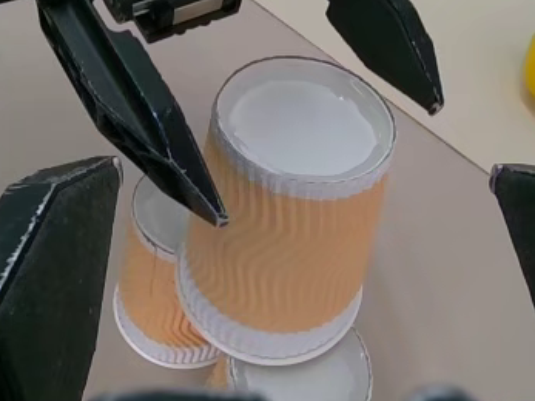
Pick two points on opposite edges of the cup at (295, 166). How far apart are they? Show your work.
Real size ≈ 10.2 cm
Opposite edges: (252, 361), (319, 60)
Size in pixels = √((319 − 252)² + (361 − 60)²) = 308 px
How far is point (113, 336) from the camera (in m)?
0.292
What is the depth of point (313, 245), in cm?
17.7
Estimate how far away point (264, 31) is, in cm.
48.0
